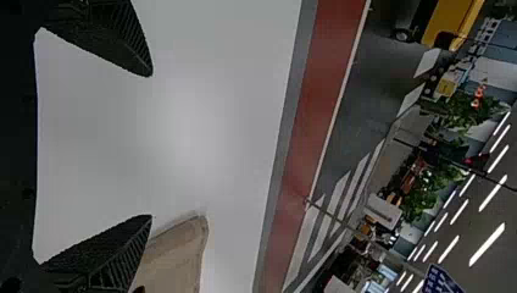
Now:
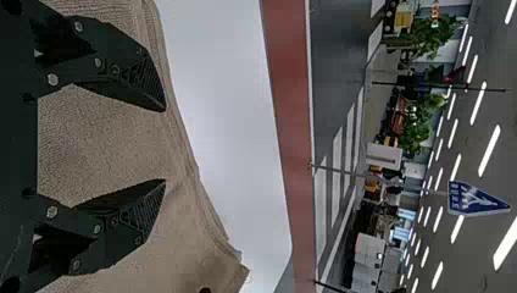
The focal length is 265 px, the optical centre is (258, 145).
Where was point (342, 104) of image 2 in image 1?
[359, 148]
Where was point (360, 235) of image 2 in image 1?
[333, 278]
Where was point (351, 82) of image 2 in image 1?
[375, 131]
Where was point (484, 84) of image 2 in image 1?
[504, 178]
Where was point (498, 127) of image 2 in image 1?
[503, 225]
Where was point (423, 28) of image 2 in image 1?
[463, 102]
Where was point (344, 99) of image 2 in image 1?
[363, 144]
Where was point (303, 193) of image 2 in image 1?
[290, 222]
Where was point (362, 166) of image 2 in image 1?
[358, 213]
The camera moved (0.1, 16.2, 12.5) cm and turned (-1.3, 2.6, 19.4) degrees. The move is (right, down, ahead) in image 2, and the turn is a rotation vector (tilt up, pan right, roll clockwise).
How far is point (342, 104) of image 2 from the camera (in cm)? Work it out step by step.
In image 1: (359, 148)
Lens distortion: small
Without the rotation = (359, 148) rotated by (1.3, -2.6, -19.4) degrees = (340, 111)
Disparity in y = 111 - 104 = 7 px, too small to triangulate
Depth by eye ≈ 452.2 cm
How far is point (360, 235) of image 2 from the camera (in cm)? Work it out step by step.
In image 1: (333, 278)
Lens distortion: small
Without the rotation = (333, 278) rotated by (1.3, -2.6, -19.4) degrees = (357, 239)
Disparity in y = 239 - 235 = 4 px, too small to triangulate
Depth by eye ≈ 776.7 cm
